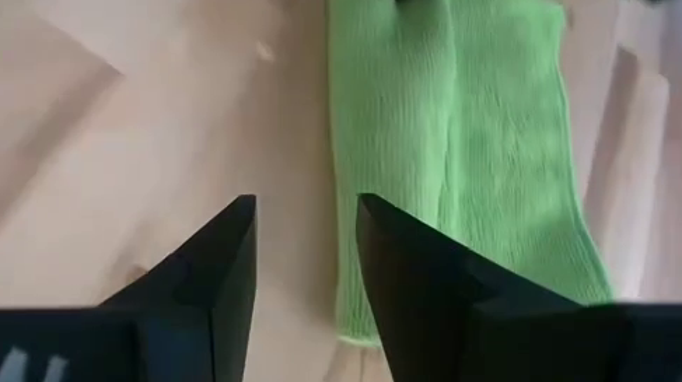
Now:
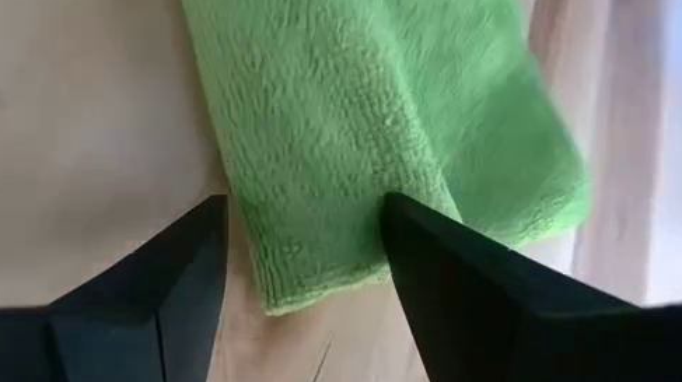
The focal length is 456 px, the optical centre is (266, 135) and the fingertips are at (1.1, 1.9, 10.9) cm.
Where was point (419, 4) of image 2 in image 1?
[497, 156]
